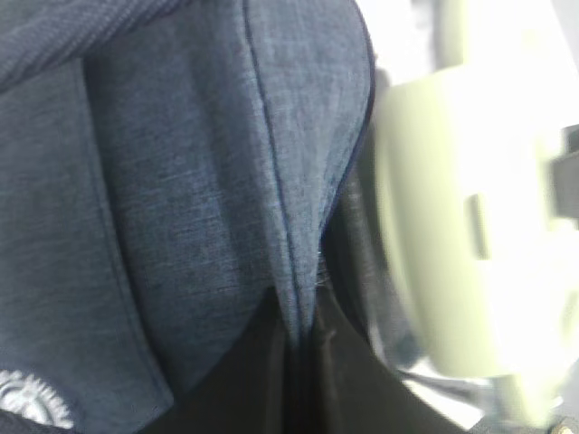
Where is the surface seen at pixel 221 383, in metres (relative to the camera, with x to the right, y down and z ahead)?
(-0.011, 0.030, 0.074)

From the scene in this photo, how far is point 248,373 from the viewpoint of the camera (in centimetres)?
7.7

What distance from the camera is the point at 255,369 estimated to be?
79 millimetres

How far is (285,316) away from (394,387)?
1.26 inches

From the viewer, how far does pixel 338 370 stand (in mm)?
78

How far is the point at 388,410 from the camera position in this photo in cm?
6.6

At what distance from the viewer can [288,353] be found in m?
0.089

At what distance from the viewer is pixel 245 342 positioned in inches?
3.49

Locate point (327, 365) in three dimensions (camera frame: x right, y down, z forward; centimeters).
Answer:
(0.7, 2.9, 8.0)

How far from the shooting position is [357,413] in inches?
2.57

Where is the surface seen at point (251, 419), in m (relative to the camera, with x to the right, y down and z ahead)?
(-0.005, 0.031, 0.064)

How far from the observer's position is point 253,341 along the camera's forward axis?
0.292 feet

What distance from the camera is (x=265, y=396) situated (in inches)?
2.77
